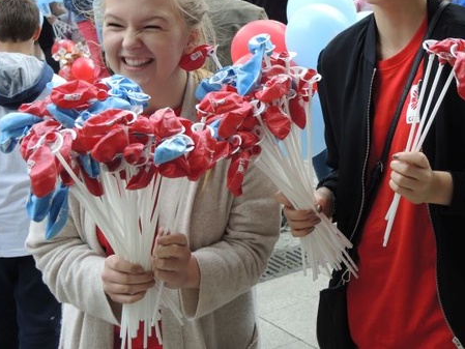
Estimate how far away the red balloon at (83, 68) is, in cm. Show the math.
Opposite edges: (83, 56), (83, 80)
Real span ≈ 6.5 cm
Apparent span = 80 − 56 = 24 px
Focal length ≈ 830 px
Distance = focal length × real span / apparent span = 830 × 6.5 / 24 = 224.8 cm
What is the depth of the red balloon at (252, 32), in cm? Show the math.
Opposite edges: (230, 45), (285, 33)
Real span ≈ 28.4 cm
Apparent span = √((285 − 230)² + (45 − 33)²) = 56 px
Distance = focal length × real span / apparent span = 830 × 28.4 / 56 = 420.9 cm
